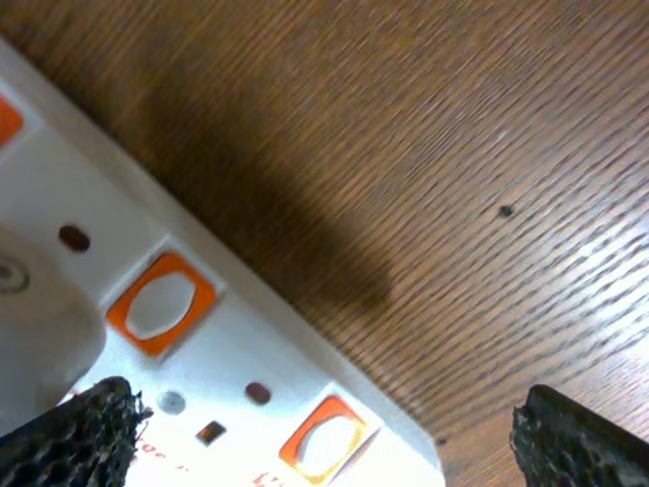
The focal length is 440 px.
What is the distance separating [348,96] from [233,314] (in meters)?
0.062

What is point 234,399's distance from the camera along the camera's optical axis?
0.108 metres

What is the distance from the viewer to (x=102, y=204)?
0.096 m

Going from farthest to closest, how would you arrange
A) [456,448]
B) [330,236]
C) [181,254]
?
1. [456,448]
2. [330,236]
3. [181,254]

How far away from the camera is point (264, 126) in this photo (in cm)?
11.4

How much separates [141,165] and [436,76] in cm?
8.0

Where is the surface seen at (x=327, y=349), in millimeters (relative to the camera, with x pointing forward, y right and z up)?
(124, 1, -30)

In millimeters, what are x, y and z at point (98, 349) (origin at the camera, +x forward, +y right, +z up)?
(88, -45, -21)

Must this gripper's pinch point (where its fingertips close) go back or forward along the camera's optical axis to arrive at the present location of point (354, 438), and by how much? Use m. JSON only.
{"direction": "forward", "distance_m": 0.021}

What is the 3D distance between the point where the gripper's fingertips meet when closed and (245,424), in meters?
0.028

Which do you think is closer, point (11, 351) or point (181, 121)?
point (11, 351)

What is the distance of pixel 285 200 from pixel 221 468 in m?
0.073

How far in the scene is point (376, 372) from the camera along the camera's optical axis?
13.6 centimetres

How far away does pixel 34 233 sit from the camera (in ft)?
0.306

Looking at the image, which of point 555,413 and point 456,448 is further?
point 456,448

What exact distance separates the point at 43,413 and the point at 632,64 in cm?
15.1

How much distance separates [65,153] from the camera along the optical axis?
0.094m

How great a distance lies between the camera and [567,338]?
132mm

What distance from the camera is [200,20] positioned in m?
0.108

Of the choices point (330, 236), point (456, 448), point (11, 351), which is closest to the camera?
point (11, 351)

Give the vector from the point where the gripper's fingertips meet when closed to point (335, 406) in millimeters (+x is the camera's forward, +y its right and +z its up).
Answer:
(19, 2, -8)

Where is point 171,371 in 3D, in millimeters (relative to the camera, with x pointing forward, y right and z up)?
(105, -37, -31)

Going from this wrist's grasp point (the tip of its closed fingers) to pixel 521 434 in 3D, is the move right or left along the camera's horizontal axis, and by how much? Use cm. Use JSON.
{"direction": "right", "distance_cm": 4.2}

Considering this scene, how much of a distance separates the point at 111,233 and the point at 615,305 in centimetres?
13.9

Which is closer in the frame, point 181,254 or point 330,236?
point 181,254

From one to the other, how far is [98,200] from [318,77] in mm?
60

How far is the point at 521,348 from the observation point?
0.435 ft
